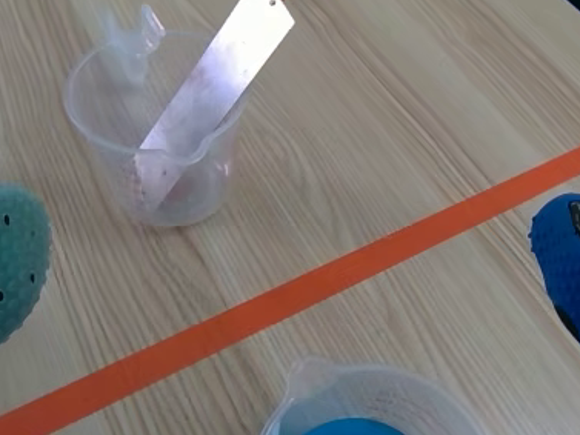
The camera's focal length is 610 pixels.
Of point (133, 25) and the plate @ (210, 86), the one nearer the lens is the plate @ (210, 86).
Of point (128, 54) and point (57, 157), the one nearer the lens is point (128, 54).
Of point (197, 3) and point (265, 386), the one nearer the lens is point (265, 386).
Of point (468, 116) and point (117, 45), the one nearer the lens is point (117, 45).
The distance of the plate @ (210, 86) from point (468, 116) is about 0.206 m.
